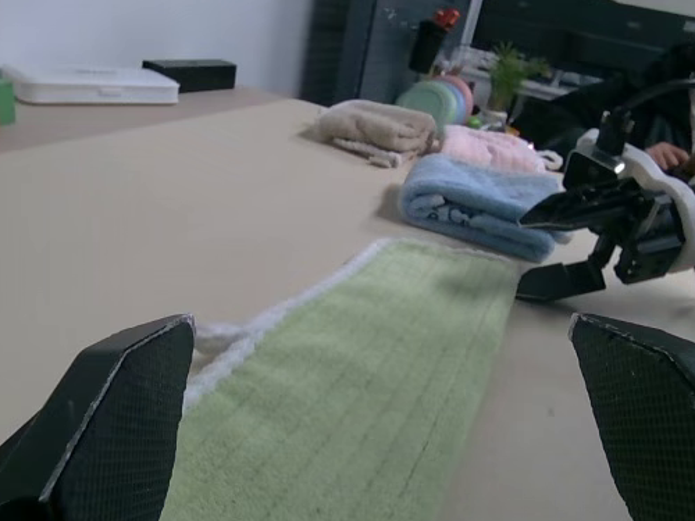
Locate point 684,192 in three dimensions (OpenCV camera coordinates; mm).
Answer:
(211, -43, 346)

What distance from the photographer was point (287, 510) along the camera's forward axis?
0.576 feet

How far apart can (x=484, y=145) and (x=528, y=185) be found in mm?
182

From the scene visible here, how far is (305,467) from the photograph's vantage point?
0.635 ft

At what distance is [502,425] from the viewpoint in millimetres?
249

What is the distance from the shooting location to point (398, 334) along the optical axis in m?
0.294

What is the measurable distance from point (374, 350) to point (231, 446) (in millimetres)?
99

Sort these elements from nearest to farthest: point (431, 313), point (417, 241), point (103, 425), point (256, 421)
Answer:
point (103, 425)
point (256, 421)
point (431, 313)
point (417, 241)

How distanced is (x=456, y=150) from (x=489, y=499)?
1.650 feet

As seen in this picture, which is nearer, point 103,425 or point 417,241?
point 103,425

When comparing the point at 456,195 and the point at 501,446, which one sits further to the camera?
the point at 456,195

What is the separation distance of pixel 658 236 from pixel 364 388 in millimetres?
226

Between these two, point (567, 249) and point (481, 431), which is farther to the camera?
point (567, 249)

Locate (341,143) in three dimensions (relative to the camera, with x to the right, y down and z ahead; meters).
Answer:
(-0.008, -0.142, 0.675)

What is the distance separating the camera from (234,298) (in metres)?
0.303

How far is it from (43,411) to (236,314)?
22.4 cm

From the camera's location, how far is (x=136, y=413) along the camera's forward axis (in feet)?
0.243

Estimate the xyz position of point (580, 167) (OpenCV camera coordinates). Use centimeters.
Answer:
(16.2, -6.5, 38.6)

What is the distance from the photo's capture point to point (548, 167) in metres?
0.743

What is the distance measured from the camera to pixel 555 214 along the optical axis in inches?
13.99

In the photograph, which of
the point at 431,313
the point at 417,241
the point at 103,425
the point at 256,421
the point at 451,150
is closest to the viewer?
the point at 103,425

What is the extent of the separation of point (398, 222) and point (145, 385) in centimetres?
40.7

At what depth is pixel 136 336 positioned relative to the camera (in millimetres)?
81
